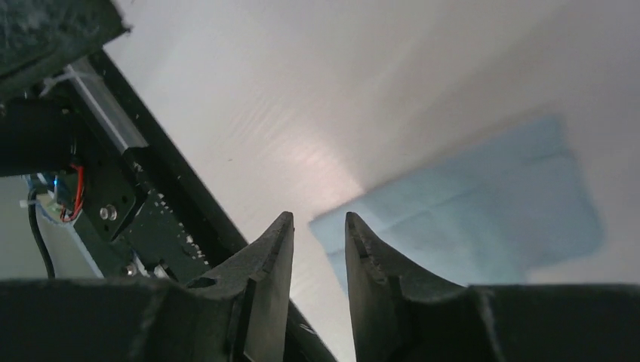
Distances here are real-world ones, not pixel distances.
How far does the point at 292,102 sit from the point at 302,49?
0.031 m

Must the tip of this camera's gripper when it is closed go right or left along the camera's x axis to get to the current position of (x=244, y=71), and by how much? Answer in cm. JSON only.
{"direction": "left", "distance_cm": 4.8}

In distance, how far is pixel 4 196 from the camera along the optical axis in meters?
0.344

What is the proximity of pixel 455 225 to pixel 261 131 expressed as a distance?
12.7cm

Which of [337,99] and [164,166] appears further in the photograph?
[164,166]

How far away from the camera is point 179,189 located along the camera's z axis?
9.80 inches

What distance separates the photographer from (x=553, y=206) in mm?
146

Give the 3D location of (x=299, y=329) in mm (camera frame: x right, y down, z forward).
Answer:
(-16, 100, 219)

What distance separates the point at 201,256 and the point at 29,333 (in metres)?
0.225

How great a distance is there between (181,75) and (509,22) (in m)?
0.202

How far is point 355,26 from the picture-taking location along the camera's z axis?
172mm

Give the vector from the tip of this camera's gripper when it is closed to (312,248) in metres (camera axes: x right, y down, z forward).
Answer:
(-0.005, 0.025, 0.055)

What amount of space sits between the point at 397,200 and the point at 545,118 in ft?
0.255

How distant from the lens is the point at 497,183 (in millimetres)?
154

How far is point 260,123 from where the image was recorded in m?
0.207

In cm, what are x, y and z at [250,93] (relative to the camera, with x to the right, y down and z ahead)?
(-4.6, -5.6, 20.7)

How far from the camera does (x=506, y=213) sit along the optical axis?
155 mm

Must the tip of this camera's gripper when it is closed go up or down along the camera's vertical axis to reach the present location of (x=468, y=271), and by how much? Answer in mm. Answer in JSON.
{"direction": "down", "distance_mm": 30}

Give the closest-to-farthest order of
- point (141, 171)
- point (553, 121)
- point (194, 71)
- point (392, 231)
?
point (553, 121) → point (392, 231) → point (194, 71) → point (141, 171)

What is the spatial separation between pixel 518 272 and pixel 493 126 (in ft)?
0.236

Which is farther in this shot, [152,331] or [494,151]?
[494,151]

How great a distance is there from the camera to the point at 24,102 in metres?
0.243

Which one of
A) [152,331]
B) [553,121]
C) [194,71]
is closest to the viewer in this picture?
[152,331]

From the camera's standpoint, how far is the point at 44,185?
30.9cm

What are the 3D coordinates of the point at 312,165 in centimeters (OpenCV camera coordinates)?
(-0.7, -1.0, 19.6)

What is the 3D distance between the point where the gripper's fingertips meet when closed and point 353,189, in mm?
44

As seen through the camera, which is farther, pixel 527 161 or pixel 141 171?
pixel 141 171
